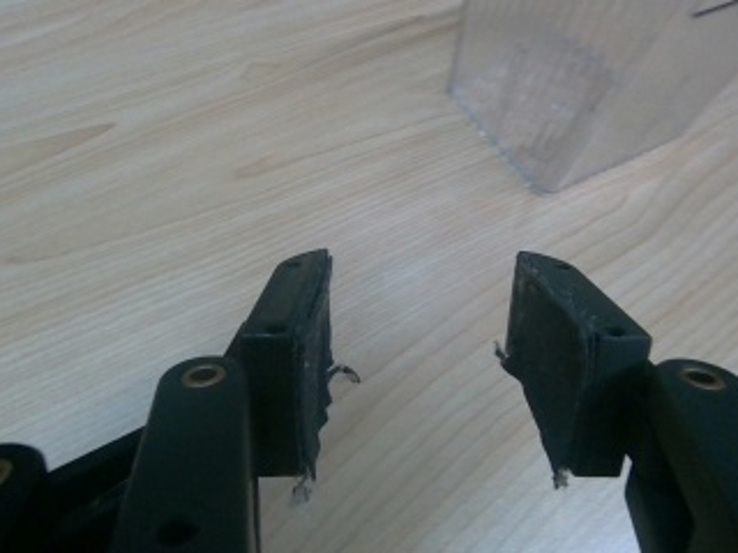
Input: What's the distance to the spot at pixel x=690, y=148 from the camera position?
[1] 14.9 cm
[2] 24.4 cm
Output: [2] 24.4 cm
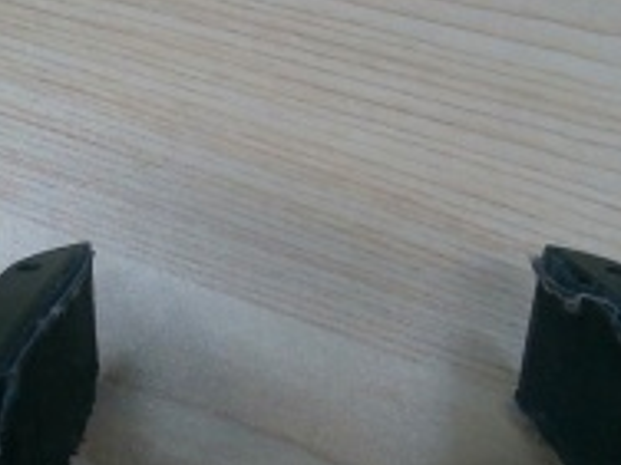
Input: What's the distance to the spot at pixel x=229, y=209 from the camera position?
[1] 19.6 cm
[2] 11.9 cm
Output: [2] 11.9 cm
